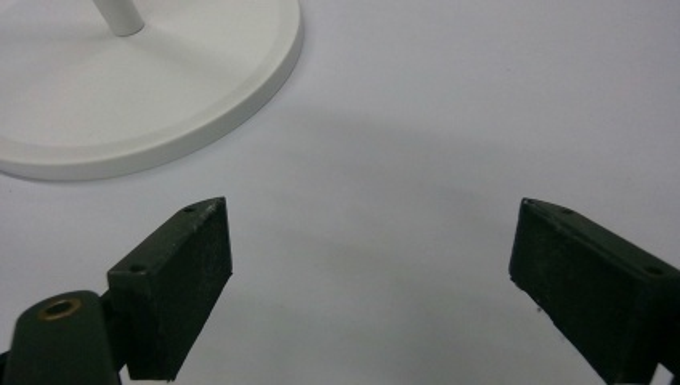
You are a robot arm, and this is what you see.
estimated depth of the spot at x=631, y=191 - 15.0 centimeters
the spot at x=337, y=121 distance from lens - 17.4 centimeters
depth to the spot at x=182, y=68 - 18.5 centimeters
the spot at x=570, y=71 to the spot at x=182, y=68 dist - 21.2 centimeters
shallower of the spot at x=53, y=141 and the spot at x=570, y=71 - the spot at x=53, y=141
